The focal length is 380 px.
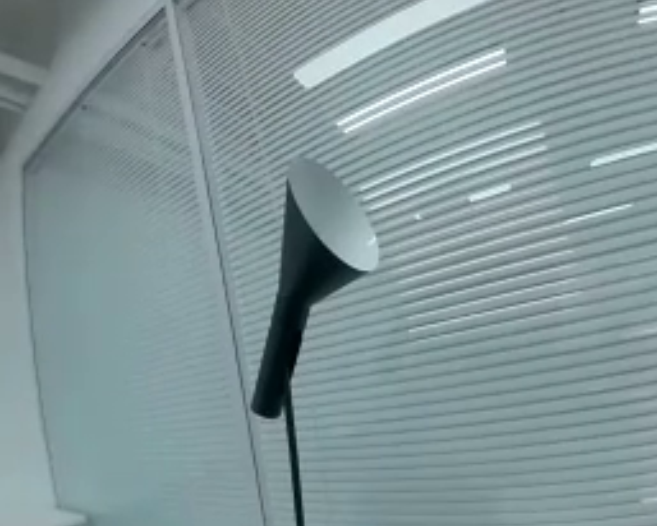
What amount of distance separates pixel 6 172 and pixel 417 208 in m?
1.999

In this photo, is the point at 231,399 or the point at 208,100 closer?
the point at 231,399

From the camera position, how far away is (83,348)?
3.599 ft

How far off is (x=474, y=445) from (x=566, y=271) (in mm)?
314

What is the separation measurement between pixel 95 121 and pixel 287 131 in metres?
0.854

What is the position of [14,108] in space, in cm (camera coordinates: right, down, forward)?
(-149.7, -88.2, 155.6)

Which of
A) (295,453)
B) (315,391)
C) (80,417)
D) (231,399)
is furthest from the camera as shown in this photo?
(80,417)

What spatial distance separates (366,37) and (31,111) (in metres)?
1.658

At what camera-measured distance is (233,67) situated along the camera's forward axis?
0.977 metres

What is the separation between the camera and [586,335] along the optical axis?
1.880ft

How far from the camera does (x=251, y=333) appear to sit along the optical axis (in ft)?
2.717

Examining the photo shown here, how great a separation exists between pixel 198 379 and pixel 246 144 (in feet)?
1.896

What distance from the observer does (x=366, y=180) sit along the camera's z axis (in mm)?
774

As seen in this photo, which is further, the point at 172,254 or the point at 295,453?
the point at 172,254

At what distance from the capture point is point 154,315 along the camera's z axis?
963 mm

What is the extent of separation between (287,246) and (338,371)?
380mm

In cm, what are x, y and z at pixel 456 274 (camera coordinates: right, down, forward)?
(21.7, 1.5, 67.6)

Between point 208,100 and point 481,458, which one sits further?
point 208,100

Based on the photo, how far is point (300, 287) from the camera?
43.6 centimetres

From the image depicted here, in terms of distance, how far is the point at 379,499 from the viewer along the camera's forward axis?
2.123ft

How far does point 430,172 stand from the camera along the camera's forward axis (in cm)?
72.4

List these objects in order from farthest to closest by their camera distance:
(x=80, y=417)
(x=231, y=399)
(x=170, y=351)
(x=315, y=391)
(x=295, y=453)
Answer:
(x=80, y=417)
(x=170, y=351)
(x=231, y=399)
(x=315, y=391)
(x=295, y=453)

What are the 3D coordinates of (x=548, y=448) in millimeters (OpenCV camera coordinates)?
(365, 271, 560)
